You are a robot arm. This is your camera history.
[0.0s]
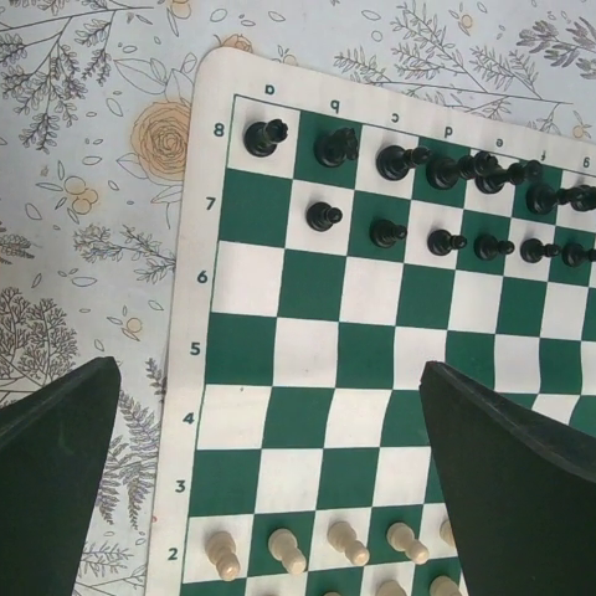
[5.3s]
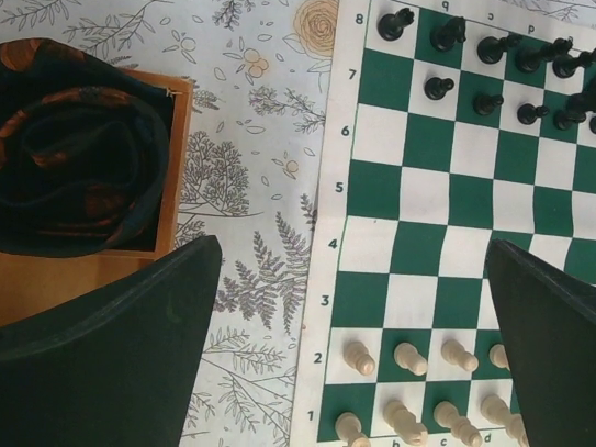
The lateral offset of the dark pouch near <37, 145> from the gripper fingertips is 139 mm to the left.
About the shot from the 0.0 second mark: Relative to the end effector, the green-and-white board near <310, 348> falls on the right.
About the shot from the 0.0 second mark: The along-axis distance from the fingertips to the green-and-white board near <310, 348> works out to 90 mm.
